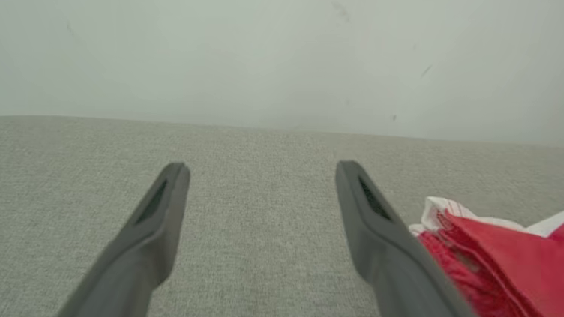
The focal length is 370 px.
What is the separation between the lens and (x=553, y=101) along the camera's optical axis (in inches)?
27.33

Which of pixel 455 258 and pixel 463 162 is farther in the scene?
pixel 463 162

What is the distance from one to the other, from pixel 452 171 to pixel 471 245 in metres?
0.184

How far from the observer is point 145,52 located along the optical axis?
23.25 inches

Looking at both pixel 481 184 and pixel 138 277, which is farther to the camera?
pixel 481 184

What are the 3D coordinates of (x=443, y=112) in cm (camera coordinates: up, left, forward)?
(8.5, -29.9, 69.4)

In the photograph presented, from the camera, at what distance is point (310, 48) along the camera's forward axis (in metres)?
0.608

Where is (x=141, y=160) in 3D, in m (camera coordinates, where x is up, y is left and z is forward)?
(-0.002, 0.121, 0.313)

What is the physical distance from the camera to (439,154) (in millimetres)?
387

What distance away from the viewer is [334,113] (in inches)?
26.73

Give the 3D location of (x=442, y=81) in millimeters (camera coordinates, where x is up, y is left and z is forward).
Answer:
(136, -282, 659)

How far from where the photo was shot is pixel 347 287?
220 mm

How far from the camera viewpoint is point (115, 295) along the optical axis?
0.064 meters

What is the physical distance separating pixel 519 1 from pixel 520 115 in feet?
0.716

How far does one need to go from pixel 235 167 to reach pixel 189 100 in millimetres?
366

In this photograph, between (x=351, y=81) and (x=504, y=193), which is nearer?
(x=504, y=193)

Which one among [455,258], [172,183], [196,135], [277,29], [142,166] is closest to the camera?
[172,183]

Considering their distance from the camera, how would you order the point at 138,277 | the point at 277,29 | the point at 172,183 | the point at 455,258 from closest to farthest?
the point at 138,277
the point at 172,183
the point at 455,258
the point at 277,29

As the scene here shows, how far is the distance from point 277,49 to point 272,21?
1.87 inches

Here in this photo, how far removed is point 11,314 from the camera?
7.24 inches

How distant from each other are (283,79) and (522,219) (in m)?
0.426

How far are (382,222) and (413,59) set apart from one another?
0.610m

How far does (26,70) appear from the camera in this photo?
1.948 feet
